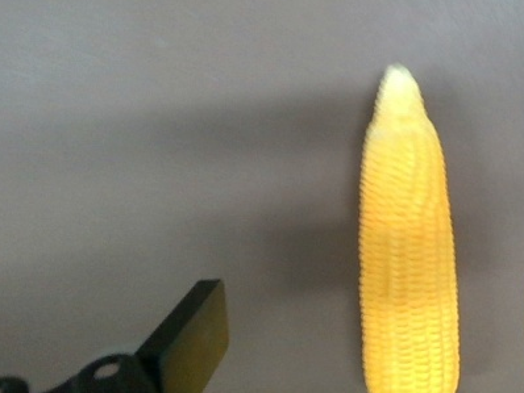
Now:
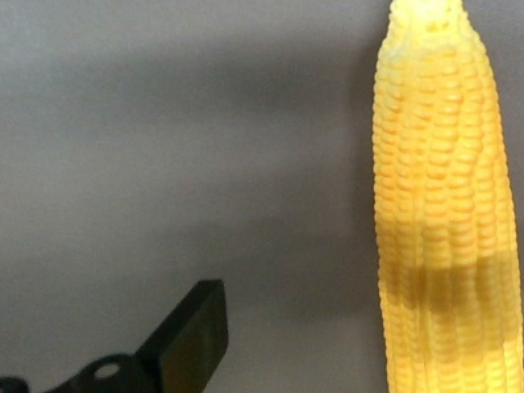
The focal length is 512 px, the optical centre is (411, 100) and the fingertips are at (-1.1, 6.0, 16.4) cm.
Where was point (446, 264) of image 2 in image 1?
[404, 273]
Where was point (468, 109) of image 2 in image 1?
[422, 172]
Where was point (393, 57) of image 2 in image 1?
[375, 135]
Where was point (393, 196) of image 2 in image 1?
[372, 226]
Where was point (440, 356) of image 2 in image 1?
[399, 336]
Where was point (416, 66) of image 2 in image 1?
[390, 142]
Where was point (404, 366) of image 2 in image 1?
[374, 344]
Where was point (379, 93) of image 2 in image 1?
[366, 159]
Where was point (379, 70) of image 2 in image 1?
[366, 142]
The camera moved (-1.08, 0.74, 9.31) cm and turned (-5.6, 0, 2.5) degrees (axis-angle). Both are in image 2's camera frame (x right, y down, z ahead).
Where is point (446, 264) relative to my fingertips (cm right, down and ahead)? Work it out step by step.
Match in image 1: (404, 273)
Lens distortion: small
Without the rotation = (404, 273) rotated by (5.6, 0, -2.5) degrees = (410, 219)
Disparity in y = 219 − 264 = -45 px
Pixels from centre = 219 − 100 = 119 px
Depth = (focal length × move down − pixels from centre × move ahead) / disparity = (512 × 0.74 − 119 × 9.31) / (-45) = (378.88 − 1107.89) / (-45) = -729.01 / (-45) = 16.2 cm
Right of the camera = (x − centre x) × depth / focal length = (446 − 411) × 16.2 / 512 = 1.1 cm
Down from the camera = (y − centre y) × depth / focal length = (264 − 100) × 16.2 / 512 = 5.2 cm
Offset = (right, down, depth) − fingertips = (1.1, 5.2, 16.2) − (-1.1, 6.0, 16.4) = (2.2, -0.8, -0.2) cm
Is that point where the fingertips would close? maybe
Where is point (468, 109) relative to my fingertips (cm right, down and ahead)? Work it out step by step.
Match in image 1: (422, 172)
Lens distortion: small
Without the rotation = (422, 172) rotated by (5.6, 0, -2.5) degrees = (424, 121)
Disparity in x = 424 − 468 = -44 px
Pixels from centre = 424 − 411 = 13 px
Depth = (focal length × move right − pixels from centre × move ahead) / disparity = (512 × (-1.08) − 13 × 9.31) / (-44) = (-552.96 − 121.03) / (-44) = -673.99 / (-44) = 15.3 cm
Right of the camera = (x − centre x) × depth / focal length = (468 − 411) × 15.3 / 512 = 1.7 cm
Down from the camera = (y − centre y) × depth / focal length = (109 − 100) × 15.3 / 512 = 0.3 cm
Offset = (right, down, depth) − fingertips = (1.7, 0.3, 15.3) − (-1.1, 6.0, 16.4) = (2.8, -5.7, -1.1) cm
Is that point where the fingertips would close? no
